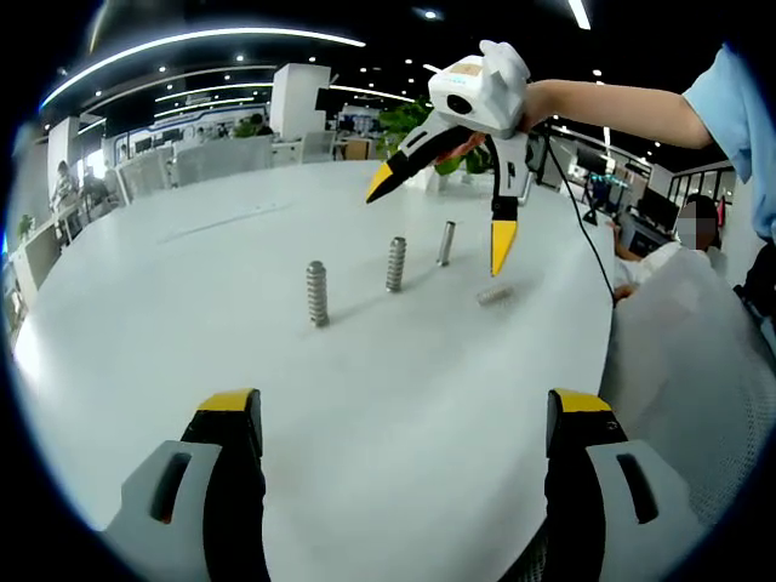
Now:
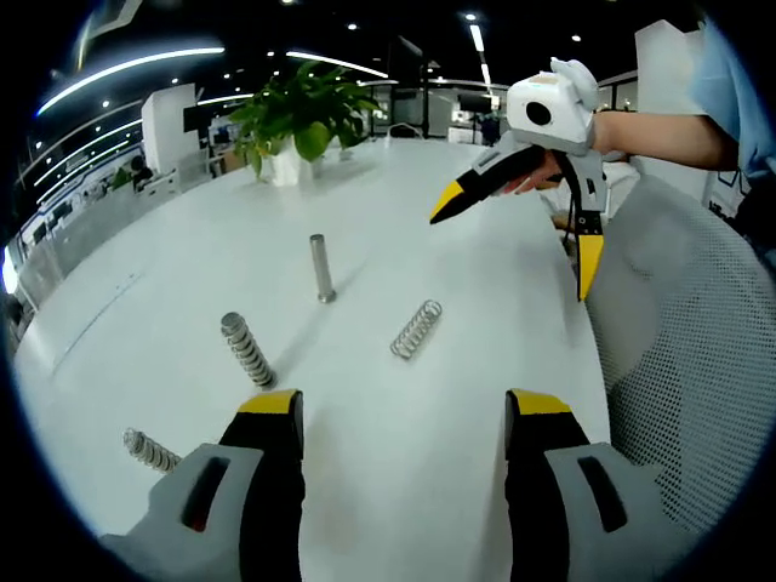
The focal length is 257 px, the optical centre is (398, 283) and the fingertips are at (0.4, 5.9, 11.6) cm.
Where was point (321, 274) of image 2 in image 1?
[446, 248]
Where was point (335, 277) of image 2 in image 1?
[449, 256]
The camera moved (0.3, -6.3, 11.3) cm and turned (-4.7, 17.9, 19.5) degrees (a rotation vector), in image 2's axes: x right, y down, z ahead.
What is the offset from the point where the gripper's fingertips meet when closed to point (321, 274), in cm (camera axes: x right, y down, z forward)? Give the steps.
Match in image 1: (446, 248)
Lens distortion: small
Corrected for the turn = (446, 248) rotated by (4.7, -17.9, -19.5) degrees = (348, 226)
Parallax in y = 226 − 274 = -48 px
Pixels from centre = 226 − 283 = -57 px
Depth = (focal length × move down − pixels from centre × move ahead) ÷ parallax = (257 × (-6.3) − (-57) × 11.3) ÷ (-48) = (-1619.1 − (-644.1)) ÷ (-48) = -975 ÷ (-48) = 20.3 cm
Right of the camera = (x − centre x) × depth ÷ focal length = (321 − 398) × 20.3 ÷ 257 = -6.1 cm
Down from the camera = (y − centre y) × depth ÷ focal length = (274 − 283) × 20.3 ÷ 257 = -0.7 cm
Offset = (right, down, depth) − fingertips = (-6.1, -0.7, 20.3) − (0.4, 5.9, 11.6) = (-6.5, -6.6, 8.7) cm
Between the fingers? no
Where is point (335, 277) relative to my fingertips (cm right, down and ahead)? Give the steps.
Match in image 1: (449, 256)
Lens distortion: small
Corrected for the turn = (449, 256) rotated by (4.7, -17.9, -19.5) degrees = (354, 233)
Parallax in y = 233 − 277 = -44 px
Pixels from centre = 233 − 283 = -50 px
Depth = (focal length × move down − pixels from centre × move ahead) ÷ parallax = (257 × (-6.3) − (-50) × 11.3) ÷ (-44) = (-1619.1 − (-565)) ÷ (-44) = -1054.1 ÷ (-44) = 24.0 cm
Right of the camera = (x − centre x) × depth ÷ focal length = (335 − 398) × 24.0 ÷ 257 = -5.9 cm
Down from the camera = (y − centre y) × depth ÷ focal length = (277 − 283) × 24.0 ÷ 257 = -0.6 cm
Offset = (right, down, depth) − fingertips = (-5.9, -0.6, 24.0) − (0.4, 5.9, 11.6) = (-6.3, -6.5, 12.4) cm
Between the fingers? no
